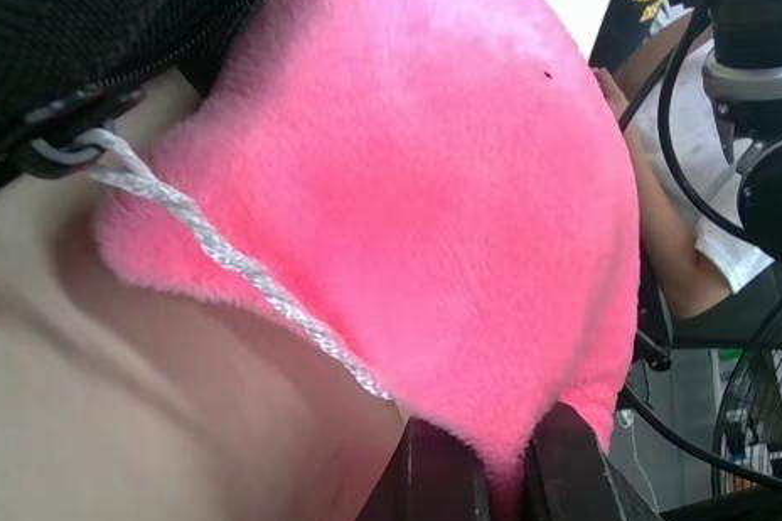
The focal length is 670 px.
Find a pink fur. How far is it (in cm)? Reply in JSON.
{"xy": [405, 140], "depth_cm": 8.5}
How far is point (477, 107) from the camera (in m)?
0.088
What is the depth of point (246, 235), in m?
0.076
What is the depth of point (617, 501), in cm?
6.8
